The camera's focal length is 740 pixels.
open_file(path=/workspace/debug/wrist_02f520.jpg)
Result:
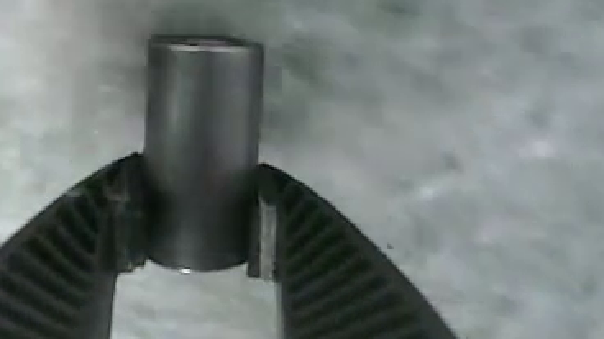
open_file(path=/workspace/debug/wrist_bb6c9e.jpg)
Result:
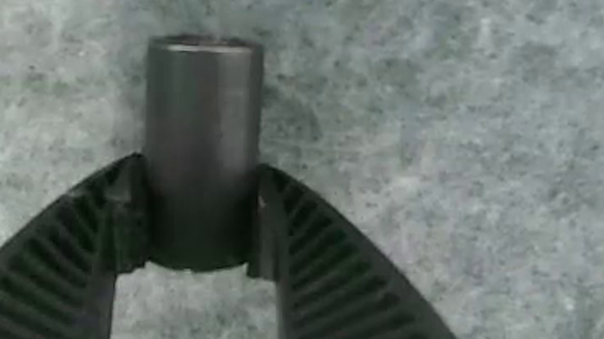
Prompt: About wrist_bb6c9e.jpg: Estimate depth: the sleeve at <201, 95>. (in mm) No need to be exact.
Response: 114 mm.

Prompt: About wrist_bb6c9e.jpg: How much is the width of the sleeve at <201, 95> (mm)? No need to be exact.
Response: 19 mm.

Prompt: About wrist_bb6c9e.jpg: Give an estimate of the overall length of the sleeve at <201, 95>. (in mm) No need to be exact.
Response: 37 mm.

